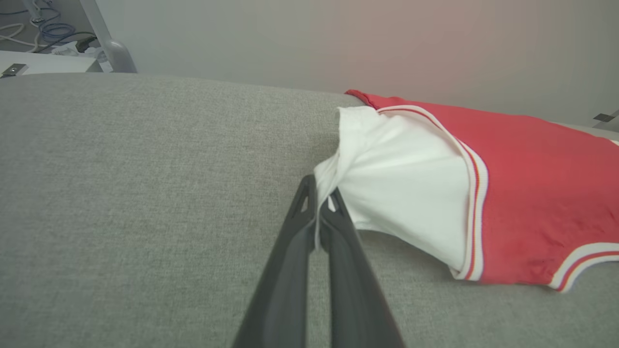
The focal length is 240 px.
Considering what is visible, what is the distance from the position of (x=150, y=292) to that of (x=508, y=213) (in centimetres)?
22.8

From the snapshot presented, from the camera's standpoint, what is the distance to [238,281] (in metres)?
0.131

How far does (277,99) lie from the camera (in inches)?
9.63

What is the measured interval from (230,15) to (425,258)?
0.446 m

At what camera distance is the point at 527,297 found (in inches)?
6.18

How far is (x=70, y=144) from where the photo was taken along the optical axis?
0.543 feet

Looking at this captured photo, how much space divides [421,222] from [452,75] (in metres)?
0.459

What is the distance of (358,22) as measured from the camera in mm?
396

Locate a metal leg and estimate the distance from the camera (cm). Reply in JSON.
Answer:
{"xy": [113, 48], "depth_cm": 43.2}

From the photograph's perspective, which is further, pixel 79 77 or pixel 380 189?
pixel 79 77

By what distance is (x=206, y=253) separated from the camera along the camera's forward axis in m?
0.137

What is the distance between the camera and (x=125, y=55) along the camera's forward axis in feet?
1.466

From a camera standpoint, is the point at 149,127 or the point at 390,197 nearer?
the point at 390,197

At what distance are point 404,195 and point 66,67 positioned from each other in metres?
0.699

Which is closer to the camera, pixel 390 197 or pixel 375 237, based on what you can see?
pixel 390 197

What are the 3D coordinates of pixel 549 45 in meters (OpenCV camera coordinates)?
(0.450, -0.225, 0.411)

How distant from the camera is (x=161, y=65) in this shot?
1.534 feet

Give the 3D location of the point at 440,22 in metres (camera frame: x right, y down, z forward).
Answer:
(0.226, -0.245, 0.390)
